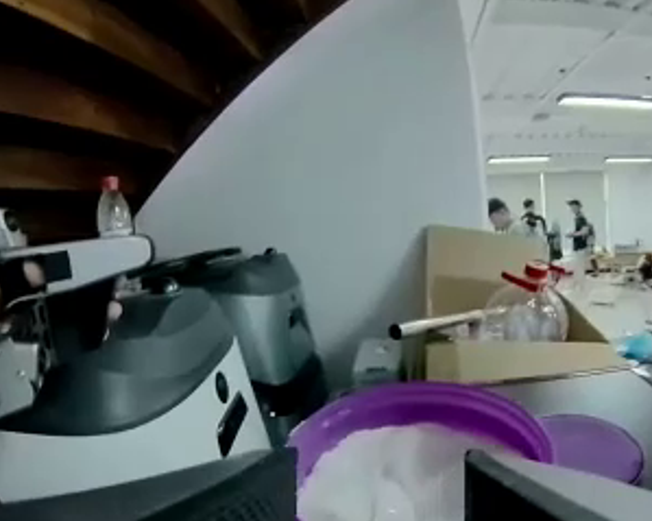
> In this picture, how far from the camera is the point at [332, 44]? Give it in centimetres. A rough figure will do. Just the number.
135
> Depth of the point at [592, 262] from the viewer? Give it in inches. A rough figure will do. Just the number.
177
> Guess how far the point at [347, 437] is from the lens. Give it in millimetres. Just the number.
213
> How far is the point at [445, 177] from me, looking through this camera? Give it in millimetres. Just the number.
1371
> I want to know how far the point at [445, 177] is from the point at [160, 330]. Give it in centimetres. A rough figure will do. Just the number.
129
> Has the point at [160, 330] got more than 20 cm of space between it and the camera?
yes
